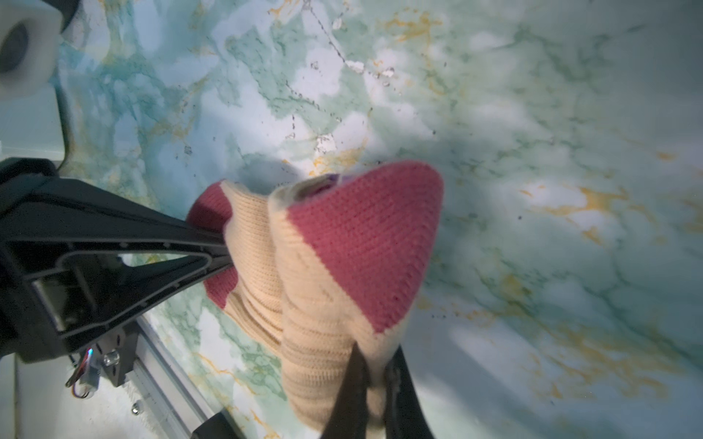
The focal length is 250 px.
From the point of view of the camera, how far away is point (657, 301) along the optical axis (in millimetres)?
73

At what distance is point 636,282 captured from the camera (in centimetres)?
7.5

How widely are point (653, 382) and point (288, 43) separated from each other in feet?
0.632

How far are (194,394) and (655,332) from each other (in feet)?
0.899

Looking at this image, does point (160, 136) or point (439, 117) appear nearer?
point (439, 117)

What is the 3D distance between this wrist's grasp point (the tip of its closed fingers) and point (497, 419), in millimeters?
55

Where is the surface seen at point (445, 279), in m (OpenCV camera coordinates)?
(0.030, 0.025, 0.100)

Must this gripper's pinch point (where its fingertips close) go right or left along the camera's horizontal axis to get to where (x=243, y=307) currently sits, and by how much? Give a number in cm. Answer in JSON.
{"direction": "left", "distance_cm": 6.9}

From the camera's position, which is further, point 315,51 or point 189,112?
point 189,112

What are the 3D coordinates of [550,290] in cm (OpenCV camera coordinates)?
(6.2, 2.5, 8.5)

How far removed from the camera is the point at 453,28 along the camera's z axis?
9.3 centimetres

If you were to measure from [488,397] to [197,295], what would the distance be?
0.196 metres

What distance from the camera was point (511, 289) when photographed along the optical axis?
0.090m

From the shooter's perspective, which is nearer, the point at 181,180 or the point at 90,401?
the point at 181,180

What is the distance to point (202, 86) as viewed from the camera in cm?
16.4

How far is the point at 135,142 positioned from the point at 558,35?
0.294m

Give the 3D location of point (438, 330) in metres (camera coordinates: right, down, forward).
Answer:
(0.028, 0.046, 0.103)

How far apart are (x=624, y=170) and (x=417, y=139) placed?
0.066 meters

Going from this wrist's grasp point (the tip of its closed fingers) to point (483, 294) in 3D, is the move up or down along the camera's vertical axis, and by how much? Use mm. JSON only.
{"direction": "up", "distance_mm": 21}

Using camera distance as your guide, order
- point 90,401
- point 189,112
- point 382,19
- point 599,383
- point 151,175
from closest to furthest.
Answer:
1. point 599,383
2. point 382,19
3. point 189,112
4. point 151,175
5. point 90,401

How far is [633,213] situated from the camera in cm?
7.4

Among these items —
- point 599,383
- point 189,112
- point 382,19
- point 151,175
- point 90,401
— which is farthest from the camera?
point 90,401

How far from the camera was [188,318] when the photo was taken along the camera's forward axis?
19.0 centimetres

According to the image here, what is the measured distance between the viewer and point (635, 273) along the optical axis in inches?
2.94

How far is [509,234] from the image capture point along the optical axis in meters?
0.089

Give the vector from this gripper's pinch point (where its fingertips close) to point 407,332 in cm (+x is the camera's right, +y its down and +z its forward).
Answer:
(1.7, -0.1, 1.5)

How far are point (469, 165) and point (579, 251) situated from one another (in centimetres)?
4.4
